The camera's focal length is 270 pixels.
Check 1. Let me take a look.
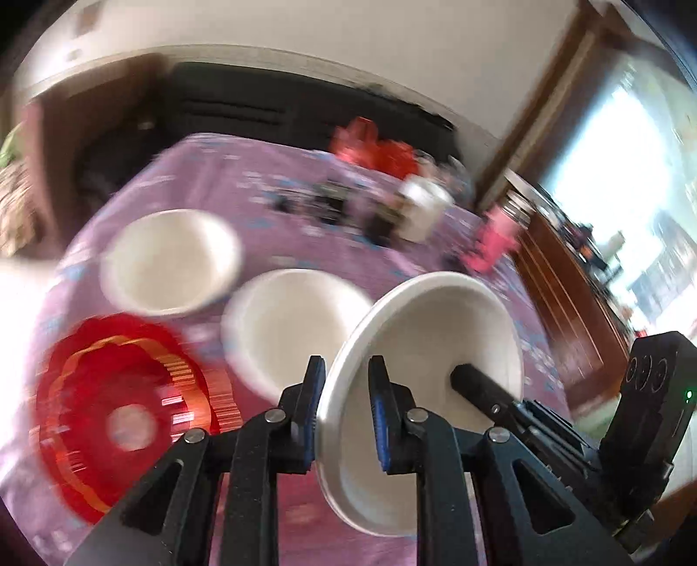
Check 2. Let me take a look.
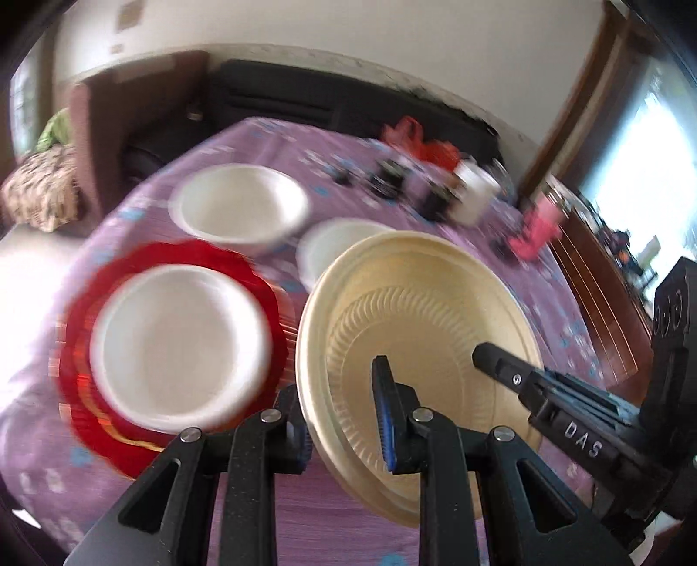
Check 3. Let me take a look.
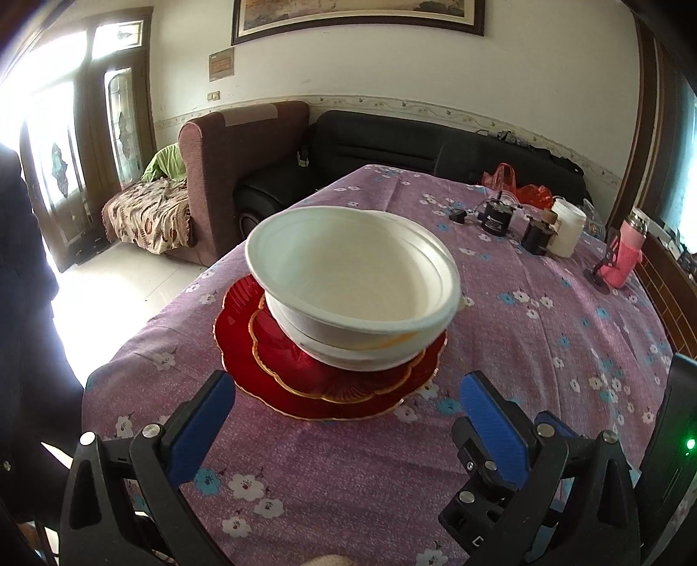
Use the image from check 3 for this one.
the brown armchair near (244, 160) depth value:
126 cm
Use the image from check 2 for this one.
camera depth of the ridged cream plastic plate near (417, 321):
16 cm
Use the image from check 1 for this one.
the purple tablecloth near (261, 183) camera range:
47 cm
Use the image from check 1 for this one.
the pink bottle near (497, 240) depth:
47 cm
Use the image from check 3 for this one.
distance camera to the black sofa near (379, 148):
143 cm
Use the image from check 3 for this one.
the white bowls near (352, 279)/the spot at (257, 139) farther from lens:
The spot at (257, 139)
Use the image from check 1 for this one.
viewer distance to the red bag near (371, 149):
104 cm
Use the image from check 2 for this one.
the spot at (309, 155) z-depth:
49 cm
